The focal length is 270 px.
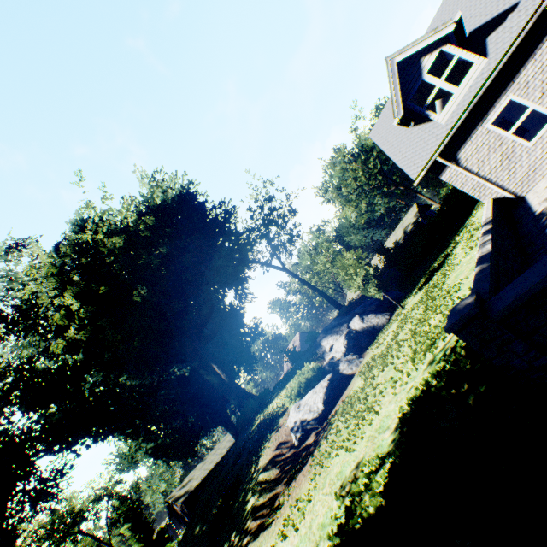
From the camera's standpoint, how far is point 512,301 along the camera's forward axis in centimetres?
275

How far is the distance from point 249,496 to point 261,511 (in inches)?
82.1

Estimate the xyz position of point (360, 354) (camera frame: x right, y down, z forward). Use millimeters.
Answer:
(5402, 5030, 17031)

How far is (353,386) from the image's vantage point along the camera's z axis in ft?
40.5

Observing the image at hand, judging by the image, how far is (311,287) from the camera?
30.6 metres

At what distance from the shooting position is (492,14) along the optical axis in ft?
31.8

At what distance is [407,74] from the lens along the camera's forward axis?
1077cm

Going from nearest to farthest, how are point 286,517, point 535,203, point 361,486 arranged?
point 361,486 < point 286,517 < point 535,203

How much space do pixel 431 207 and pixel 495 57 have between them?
44.4m

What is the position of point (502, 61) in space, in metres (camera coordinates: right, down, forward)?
(7.29, -6.78, 8.73)

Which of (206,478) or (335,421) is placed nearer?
(335,421)

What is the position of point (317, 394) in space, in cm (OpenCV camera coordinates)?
(222, 609, 1377)

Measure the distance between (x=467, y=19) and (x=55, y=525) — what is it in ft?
225

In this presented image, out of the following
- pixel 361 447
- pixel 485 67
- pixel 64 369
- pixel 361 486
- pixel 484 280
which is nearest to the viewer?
pixel 484 280

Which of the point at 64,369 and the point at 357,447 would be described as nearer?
the point at 357,447

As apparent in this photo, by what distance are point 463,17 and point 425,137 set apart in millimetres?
4952

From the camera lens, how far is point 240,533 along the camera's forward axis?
9234 mm

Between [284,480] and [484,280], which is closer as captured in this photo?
[484,280]

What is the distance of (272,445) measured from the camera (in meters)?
13.4

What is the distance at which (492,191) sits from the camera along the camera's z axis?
404 inches

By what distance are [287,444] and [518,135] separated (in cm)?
2170

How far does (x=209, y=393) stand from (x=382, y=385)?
130 feet

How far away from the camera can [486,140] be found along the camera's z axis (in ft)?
32.4
